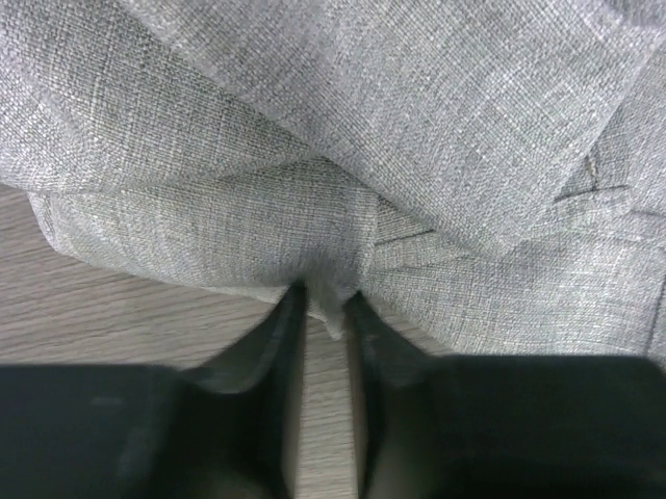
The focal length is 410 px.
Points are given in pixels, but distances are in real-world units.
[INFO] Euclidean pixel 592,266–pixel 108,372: 15 cm.
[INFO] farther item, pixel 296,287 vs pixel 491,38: Pixel 296,287.
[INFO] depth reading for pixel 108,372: 3 cm.
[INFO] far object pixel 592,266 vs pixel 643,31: Pixel 592,266.
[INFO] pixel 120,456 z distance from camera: 3 cm.
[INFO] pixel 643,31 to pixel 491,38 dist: 3 cm.
